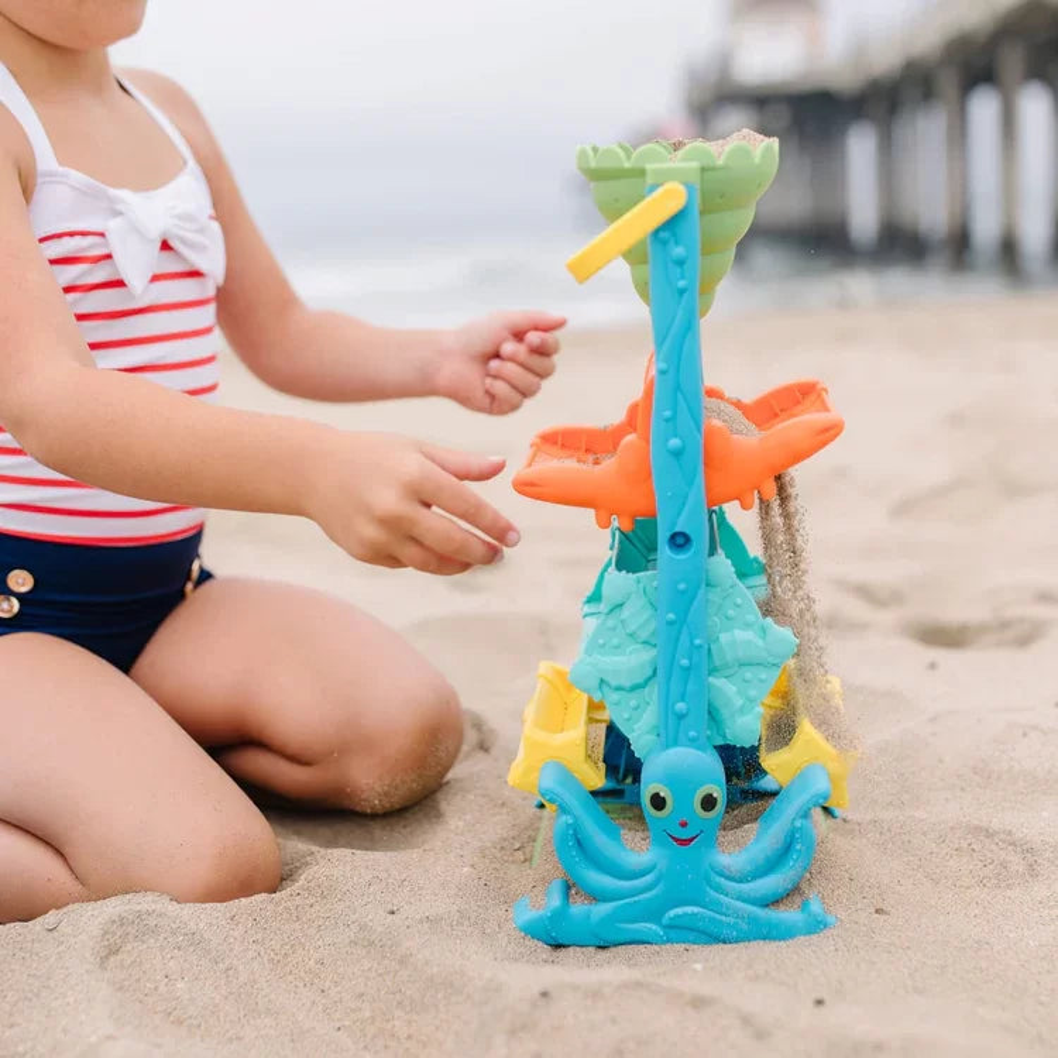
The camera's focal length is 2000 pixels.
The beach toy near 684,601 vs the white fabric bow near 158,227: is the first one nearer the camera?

yes

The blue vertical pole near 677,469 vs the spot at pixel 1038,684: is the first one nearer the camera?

yes

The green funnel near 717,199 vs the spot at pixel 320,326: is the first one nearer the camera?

yes

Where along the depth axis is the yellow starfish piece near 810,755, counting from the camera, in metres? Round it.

1.10

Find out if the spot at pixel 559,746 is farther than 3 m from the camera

no

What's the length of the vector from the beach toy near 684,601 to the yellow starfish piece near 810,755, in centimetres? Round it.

12

